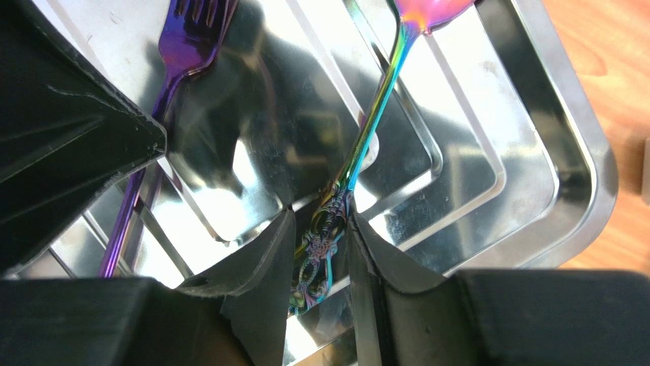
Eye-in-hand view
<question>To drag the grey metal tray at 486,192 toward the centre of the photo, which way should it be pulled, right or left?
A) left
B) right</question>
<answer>A)</answer>
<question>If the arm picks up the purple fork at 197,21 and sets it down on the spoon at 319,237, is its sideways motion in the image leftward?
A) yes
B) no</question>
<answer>B)</answer>
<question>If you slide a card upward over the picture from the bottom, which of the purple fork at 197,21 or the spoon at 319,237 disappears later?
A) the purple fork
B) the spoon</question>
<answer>A)</answer>
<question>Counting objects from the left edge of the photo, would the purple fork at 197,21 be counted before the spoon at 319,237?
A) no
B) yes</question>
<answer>B)</answer>
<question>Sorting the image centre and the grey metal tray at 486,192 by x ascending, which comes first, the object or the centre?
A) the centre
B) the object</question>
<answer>A)</answer>
